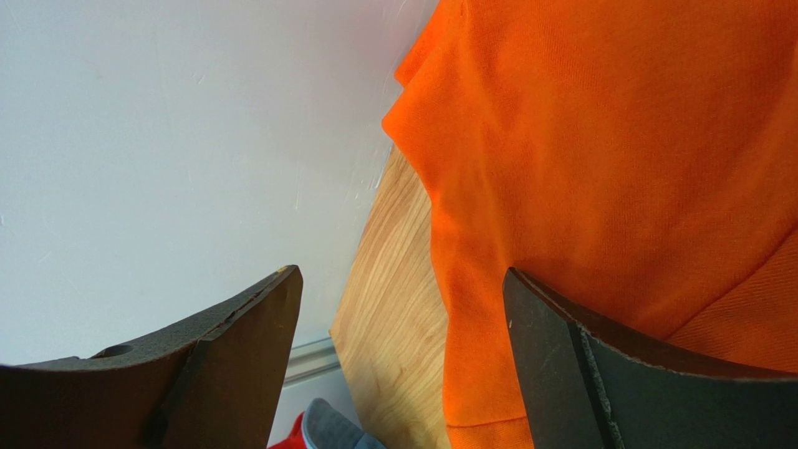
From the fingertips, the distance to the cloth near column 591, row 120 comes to 3 inches.
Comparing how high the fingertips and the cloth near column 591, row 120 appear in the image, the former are lower.
